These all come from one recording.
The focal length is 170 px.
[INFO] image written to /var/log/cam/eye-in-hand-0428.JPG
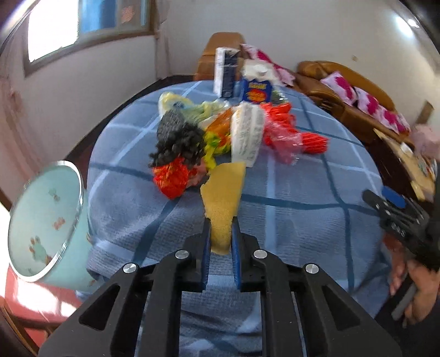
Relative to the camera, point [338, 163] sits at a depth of 0.256 m.
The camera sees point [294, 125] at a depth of 0.335 m.
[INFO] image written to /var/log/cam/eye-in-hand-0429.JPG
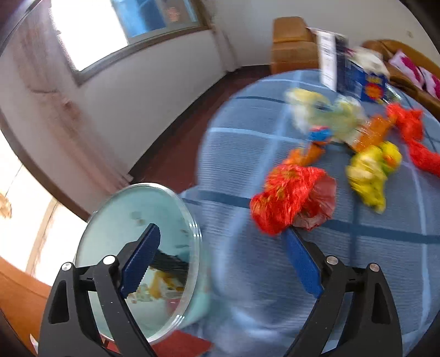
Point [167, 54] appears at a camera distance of 1.185 m.
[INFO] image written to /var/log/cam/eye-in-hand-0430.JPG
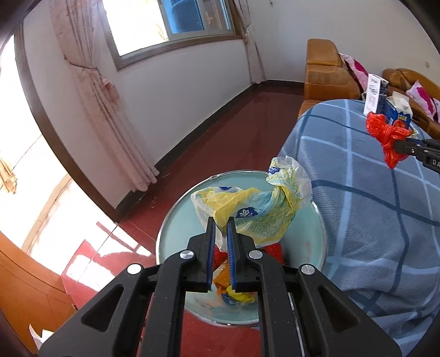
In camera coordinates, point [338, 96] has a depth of 0.832 m.
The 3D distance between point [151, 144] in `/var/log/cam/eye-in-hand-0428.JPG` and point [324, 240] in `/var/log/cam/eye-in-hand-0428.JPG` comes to 0.262 m.
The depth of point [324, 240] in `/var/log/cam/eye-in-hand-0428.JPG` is 0.143 m.
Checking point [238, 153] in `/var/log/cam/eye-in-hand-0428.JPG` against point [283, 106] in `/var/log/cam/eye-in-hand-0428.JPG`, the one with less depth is point [238, 153] in `/var/log/cam/eye-in-hand-0428.JPG`.
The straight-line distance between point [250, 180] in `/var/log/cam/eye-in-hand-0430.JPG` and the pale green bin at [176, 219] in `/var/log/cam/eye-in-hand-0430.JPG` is 0.133 m.
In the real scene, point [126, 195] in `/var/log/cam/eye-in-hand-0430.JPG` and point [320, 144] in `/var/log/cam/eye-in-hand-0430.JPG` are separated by 1.144 m, point to point.
